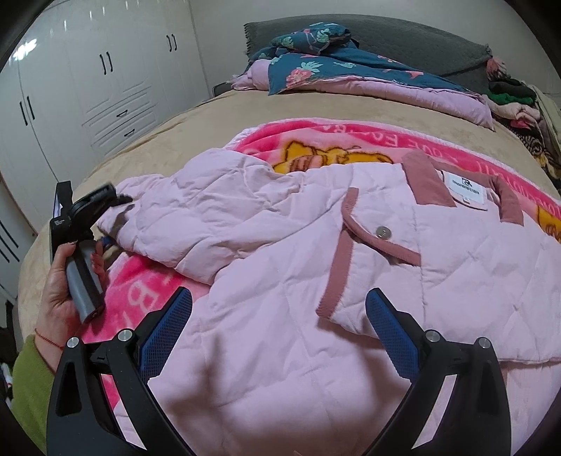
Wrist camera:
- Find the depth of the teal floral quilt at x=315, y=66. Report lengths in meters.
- approx. 0.816 meters
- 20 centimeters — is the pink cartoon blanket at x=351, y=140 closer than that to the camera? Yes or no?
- no
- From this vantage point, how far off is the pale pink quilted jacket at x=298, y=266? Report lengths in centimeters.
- approx. 17.6 centimeters
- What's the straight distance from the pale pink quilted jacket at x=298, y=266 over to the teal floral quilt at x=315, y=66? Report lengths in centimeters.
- approx. 106.0 centimeters
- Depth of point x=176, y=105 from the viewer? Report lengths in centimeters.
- approx. 176.9 centimeters
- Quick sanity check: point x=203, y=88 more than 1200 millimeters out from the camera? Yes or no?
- yes
